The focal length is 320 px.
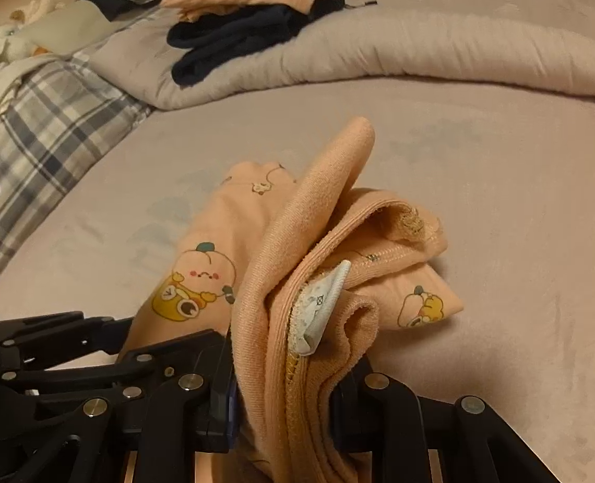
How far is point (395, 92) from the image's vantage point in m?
0.359

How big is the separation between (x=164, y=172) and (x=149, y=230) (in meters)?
0.124

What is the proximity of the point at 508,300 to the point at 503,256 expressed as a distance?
0.031 metres

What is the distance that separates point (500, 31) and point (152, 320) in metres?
0.451

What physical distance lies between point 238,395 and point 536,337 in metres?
0.158

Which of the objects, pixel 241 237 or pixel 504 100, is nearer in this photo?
pixel 241 237

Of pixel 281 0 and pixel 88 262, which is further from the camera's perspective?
pixel 281 0

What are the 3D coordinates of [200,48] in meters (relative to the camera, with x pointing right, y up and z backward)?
(-0.172, 0.352, -0.490)

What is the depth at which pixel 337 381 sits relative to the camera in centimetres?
7.9

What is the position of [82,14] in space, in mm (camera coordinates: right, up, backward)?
(-698, 756, -684)

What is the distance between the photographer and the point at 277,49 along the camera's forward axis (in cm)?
45.4

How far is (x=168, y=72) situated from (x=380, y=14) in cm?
45.0

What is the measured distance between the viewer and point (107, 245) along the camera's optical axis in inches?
13.32

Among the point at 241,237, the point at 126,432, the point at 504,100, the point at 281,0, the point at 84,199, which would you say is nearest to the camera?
the point at 126,432

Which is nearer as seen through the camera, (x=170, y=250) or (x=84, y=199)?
(x=170, y=250)

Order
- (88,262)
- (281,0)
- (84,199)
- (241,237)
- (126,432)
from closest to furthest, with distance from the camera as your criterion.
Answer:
(126,432), (241,237), (88,262), (281,0), (84,199)

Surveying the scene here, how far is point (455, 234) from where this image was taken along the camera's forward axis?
0.198 meters

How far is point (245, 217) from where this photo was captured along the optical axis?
0.612 feet

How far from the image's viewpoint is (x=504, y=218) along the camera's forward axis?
0.629 ft

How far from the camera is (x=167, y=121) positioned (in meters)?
0.571

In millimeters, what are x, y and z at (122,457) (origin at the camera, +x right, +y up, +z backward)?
(-43, -54, -58)

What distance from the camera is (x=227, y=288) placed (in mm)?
167

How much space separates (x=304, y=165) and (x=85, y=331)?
9.64 inches
